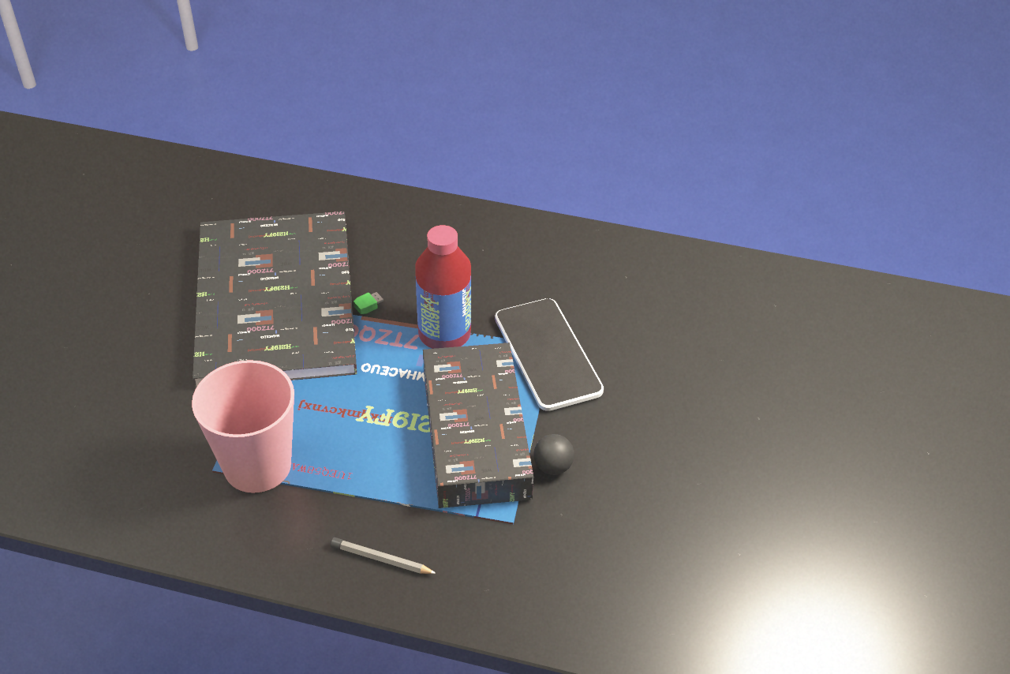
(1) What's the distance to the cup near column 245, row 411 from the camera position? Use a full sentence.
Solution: From where the picture was taken, the cup near column 245, row 411 is about 1.16 m away.
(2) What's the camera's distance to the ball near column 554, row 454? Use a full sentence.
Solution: The distance from the camera to the ball near column 554, row 454 is 1.14 m.
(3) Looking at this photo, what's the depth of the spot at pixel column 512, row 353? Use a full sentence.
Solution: The distance from the camera to the spot at pixel column 512, row 353 is 1.27 m.
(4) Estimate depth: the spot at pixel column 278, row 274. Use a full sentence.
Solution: From the viewpoint of this photo, the spot at pixel column 278, row 274 is 1.33 m away.
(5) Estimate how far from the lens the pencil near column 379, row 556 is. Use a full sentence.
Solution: From the viewpoint of this photo, the pencil near column 379, row 556 is 1.09 m away.
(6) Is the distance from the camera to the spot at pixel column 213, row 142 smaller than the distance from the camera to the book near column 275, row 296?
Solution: No
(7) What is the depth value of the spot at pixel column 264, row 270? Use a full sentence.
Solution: The depth at the spot at pixel column 264, row 270 is 1.33 m.
